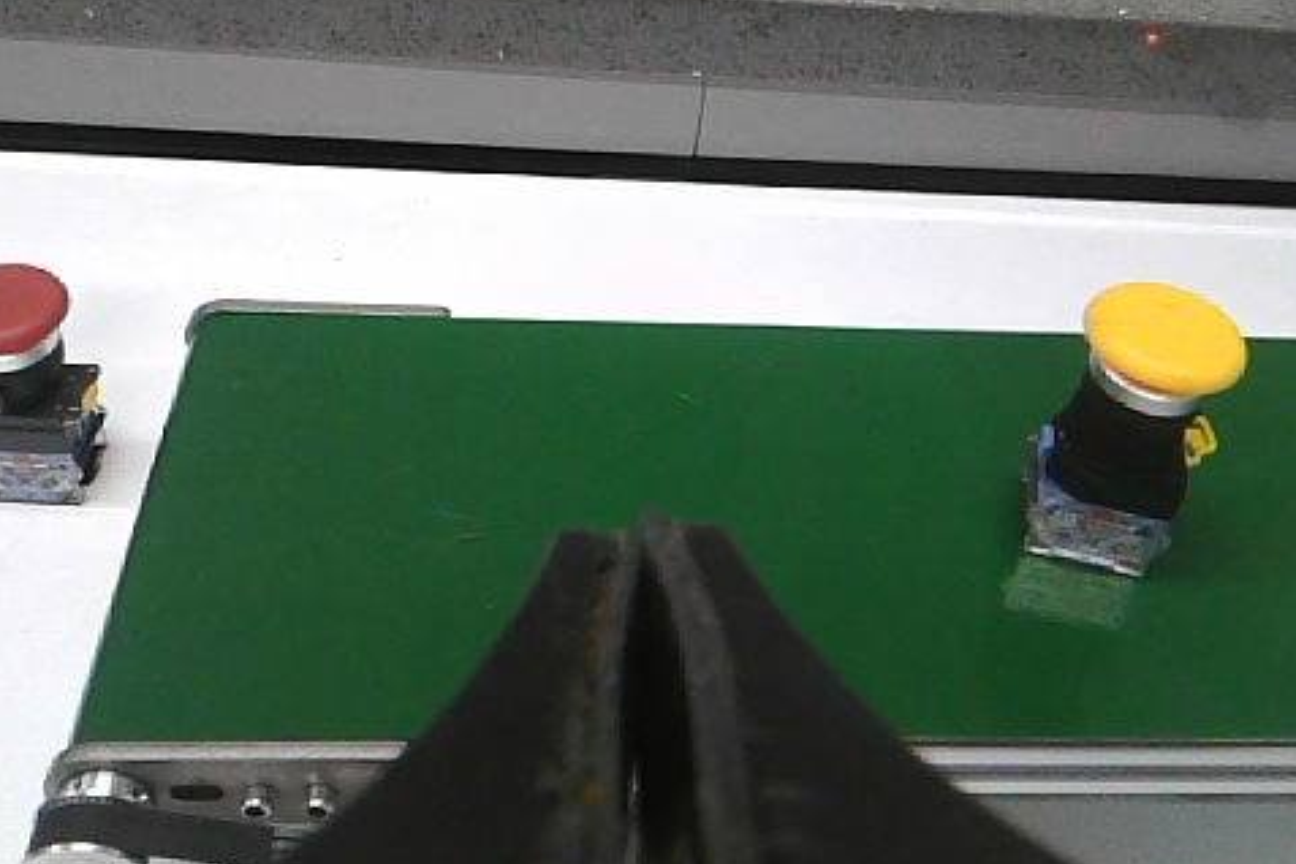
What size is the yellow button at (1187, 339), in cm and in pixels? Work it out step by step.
Real span ≈ 3.7 cm
Edges: (1088, 339), (1243, 339)
Span in the image = 1243 - 1088 = 155 px
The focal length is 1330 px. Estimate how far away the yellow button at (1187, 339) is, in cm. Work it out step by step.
Distance = focal length · real span / span in the image = 1330 · 3.7 / 155 = 31.7 cm
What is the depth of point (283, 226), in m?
0.562
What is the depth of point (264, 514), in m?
0.356
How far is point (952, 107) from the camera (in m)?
0.597
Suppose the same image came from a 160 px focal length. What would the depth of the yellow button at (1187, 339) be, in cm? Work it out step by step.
Distance = focal length · real span / span in the image = 160 · 3.7 / 155 = 3.8 cm
